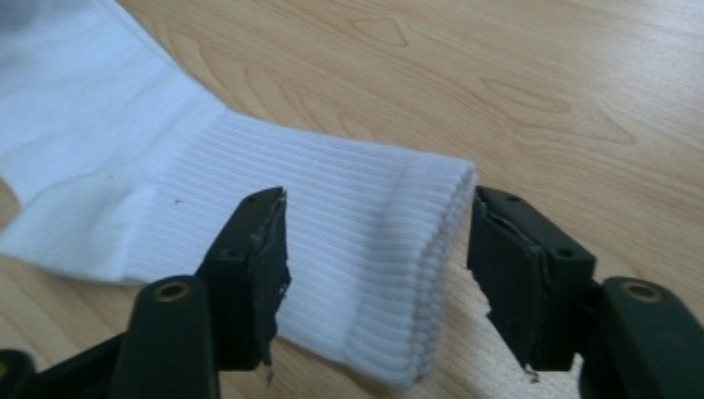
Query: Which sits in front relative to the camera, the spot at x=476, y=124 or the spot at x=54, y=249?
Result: the spot at x=54, y=249
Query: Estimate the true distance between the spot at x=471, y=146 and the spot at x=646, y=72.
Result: 0.082 m
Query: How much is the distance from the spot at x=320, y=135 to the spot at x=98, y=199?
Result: 0.081 m
